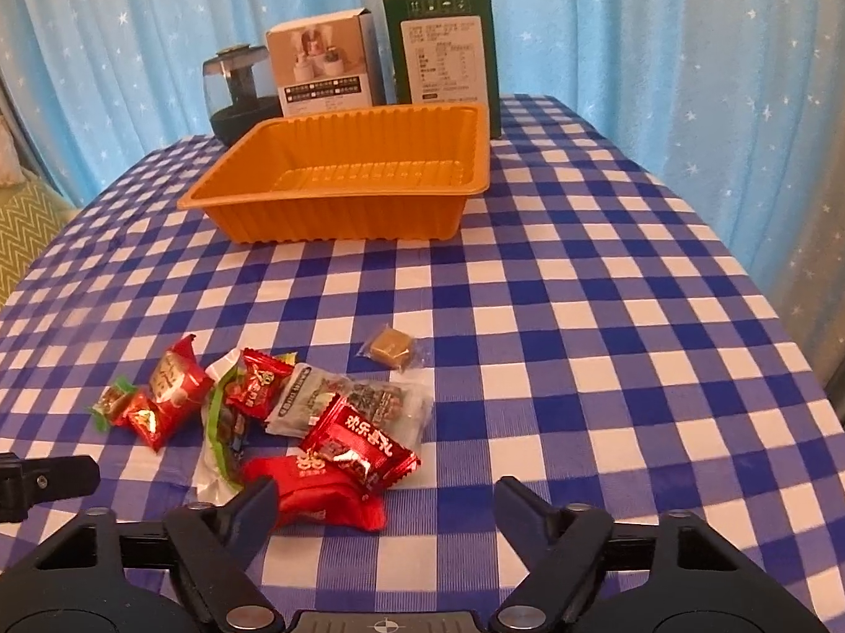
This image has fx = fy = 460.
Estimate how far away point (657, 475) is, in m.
0.210
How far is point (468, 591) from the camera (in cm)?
19.0
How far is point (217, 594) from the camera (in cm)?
6.1
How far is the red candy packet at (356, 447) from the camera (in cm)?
23.2
